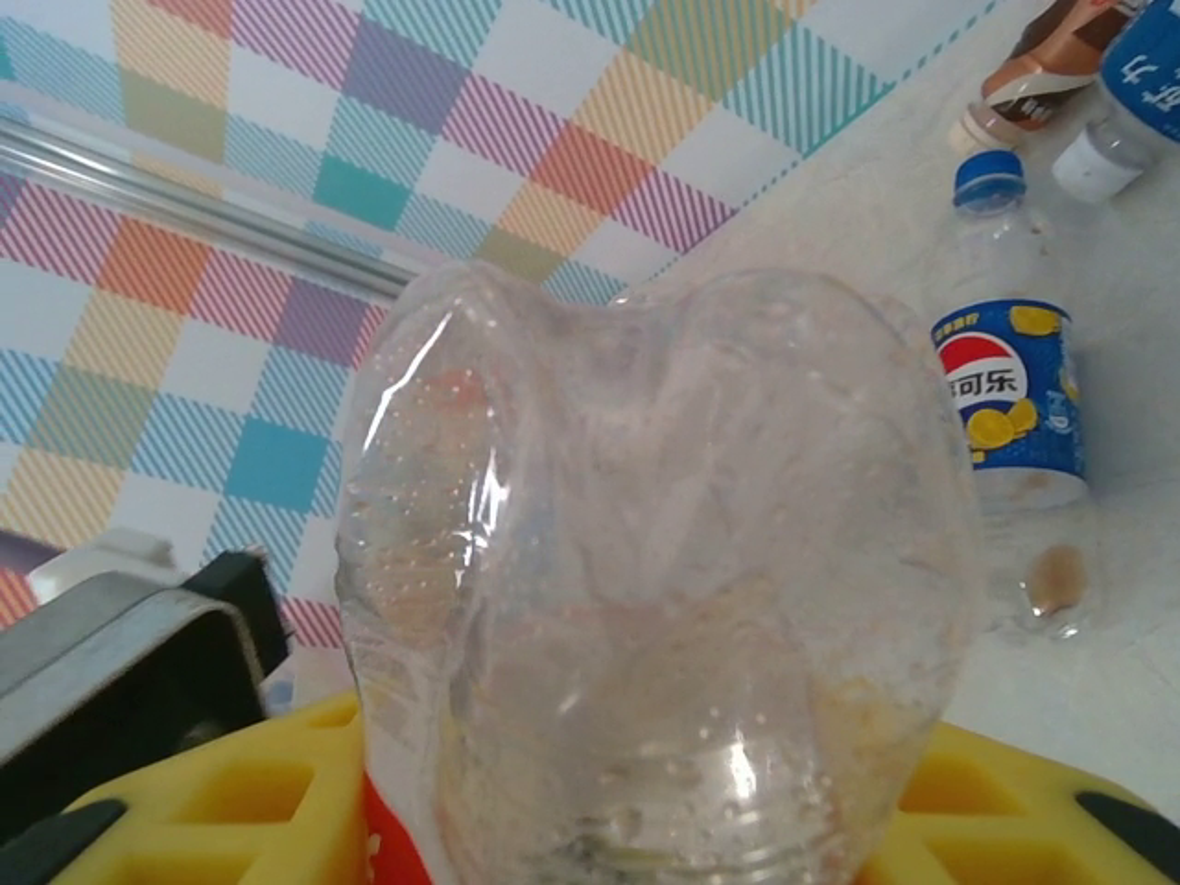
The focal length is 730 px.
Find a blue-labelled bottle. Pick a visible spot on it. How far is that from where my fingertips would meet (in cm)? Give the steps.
Where the fingertips would meet: at (592, 718), depth: about 9.3 cm
Blue-labelled bottle: at (1002, 342), depth: about 30.1 cm
Ahead = object depth - fingertip depth = 30.1 - 9.3 = 20.8 cm
Right of the fingertips: about 17.5 cm
Down from the fingertips: about -7.8 cm
Total distance = sqrt(ahead^2 + right^2 + down^2) = sqrt(20.8^2 + 17.5^2 + (-7.8)^2) = 28.3 cm
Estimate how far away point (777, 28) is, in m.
0.492
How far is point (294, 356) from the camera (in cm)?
80.5
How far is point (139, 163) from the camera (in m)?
0.742
